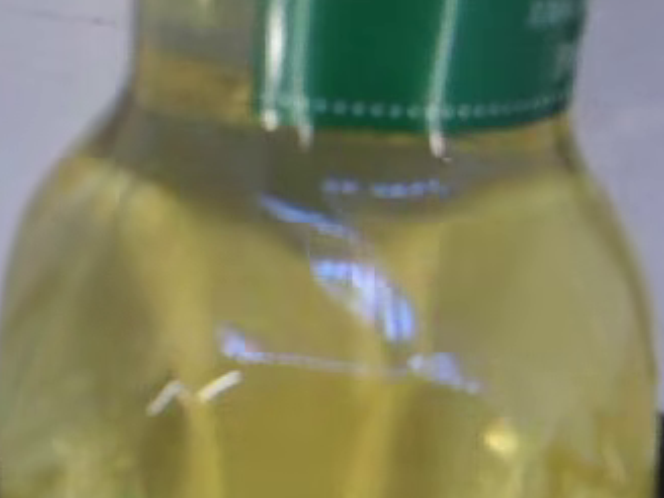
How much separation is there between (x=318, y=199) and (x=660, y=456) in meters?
0.06

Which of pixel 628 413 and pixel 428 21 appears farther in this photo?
pixel 428 21

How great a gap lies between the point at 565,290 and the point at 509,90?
0.03m

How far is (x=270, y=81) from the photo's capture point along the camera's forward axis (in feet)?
0.44

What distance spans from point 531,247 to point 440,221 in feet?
0.04

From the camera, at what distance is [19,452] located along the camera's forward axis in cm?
9.1

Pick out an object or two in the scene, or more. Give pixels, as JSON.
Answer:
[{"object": "bottle", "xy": [333, 312]}]

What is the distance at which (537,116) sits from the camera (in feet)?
0.43

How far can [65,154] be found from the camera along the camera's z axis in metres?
0.13

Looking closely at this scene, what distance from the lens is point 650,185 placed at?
0.14 metres

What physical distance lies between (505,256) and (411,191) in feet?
0.05

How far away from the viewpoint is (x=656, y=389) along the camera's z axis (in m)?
0.15

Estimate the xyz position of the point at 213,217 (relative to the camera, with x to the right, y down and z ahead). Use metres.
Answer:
(-0.017, -0.004, 0.139)

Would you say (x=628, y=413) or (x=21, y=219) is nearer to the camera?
(x=628, y=413)

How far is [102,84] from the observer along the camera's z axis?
0.424 ft

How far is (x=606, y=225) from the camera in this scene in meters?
0.14

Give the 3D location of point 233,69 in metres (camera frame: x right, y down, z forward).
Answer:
(-0.013, -0.024, 0.133)
